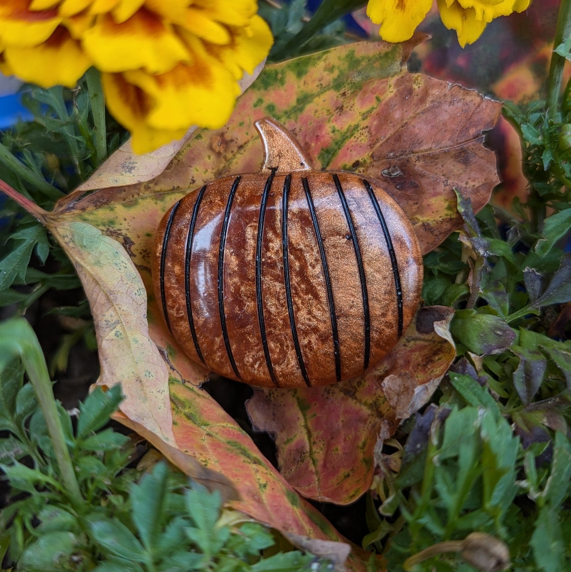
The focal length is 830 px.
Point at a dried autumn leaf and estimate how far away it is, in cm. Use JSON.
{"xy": [335, 135], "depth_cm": 18.0}
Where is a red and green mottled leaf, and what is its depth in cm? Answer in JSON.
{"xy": [353, 412], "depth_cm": 16.7}
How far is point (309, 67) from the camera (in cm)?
18.0
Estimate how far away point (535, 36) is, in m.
0.211
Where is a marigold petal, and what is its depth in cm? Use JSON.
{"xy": [189, 95], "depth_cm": 13.0}
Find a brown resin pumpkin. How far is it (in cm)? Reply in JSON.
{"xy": [287, 271], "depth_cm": 15.5}
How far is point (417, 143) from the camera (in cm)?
17.3
